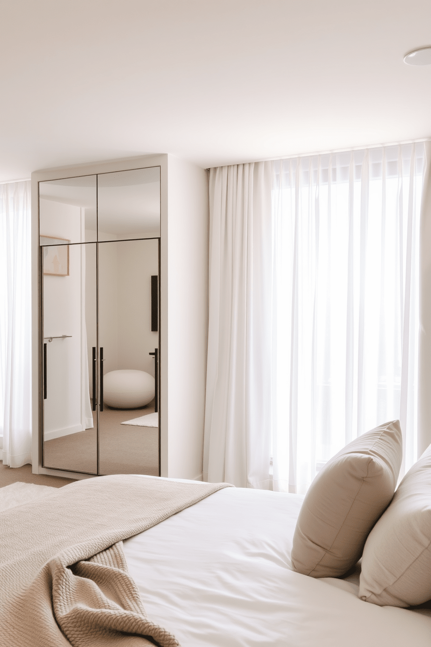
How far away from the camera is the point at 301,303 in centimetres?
443

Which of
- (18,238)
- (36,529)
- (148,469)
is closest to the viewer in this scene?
(36,529)

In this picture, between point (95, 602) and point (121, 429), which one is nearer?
point (95, 602)

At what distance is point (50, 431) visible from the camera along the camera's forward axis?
15.9 feet

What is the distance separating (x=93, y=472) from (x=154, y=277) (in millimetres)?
1727

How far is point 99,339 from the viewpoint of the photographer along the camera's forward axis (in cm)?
461

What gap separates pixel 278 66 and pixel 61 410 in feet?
10.9

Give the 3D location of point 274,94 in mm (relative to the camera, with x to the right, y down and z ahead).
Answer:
(334, -1290, 3107)

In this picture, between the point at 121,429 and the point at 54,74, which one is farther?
the point at 121,429

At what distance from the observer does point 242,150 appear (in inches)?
165

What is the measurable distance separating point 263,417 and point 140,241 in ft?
5.71

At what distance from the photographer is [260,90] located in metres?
3.04

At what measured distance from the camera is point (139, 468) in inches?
174

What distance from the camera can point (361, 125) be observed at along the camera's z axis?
3.68m

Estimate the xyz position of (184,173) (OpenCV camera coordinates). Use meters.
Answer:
(-0.25, -1.22, 4.48)

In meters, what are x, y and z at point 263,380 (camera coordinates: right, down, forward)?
(0.39, 0.47, 4.54)

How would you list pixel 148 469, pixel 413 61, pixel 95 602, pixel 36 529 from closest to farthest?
pixel 95 602 < pixel 36 529 < pixel 413 61 < pixel 148 469

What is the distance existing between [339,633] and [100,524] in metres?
0.99

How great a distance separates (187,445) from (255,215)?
1995mm

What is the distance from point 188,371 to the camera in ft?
15.0

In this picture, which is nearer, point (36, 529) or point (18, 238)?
point (36, 529)

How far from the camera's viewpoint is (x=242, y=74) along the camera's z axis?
2.83 m

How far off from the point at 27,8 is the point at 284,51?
1.14 meters
